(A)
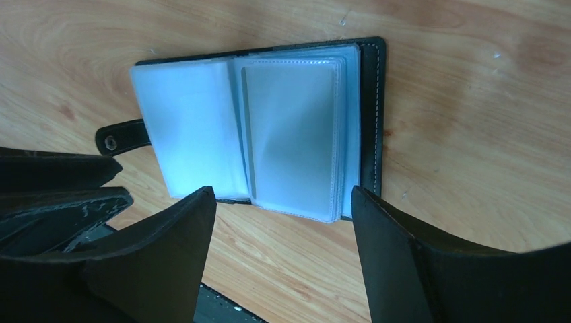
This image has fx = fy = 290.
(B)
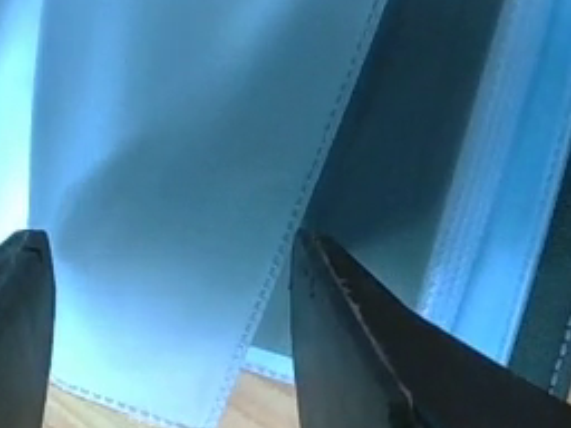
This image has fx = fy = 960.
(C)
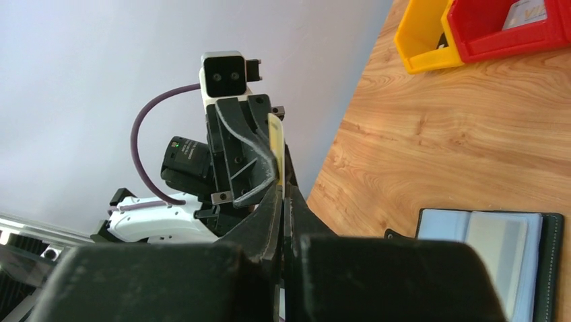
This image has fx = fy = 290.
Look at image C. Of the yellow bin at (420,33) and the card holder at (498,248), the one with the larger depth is the yellow bin.
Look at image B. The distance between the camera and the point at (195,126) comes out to 15 cm.
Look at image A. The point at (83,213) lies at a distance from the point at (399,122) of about 16 cm.
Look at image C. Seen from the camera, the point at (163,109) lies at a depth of 74 cm.
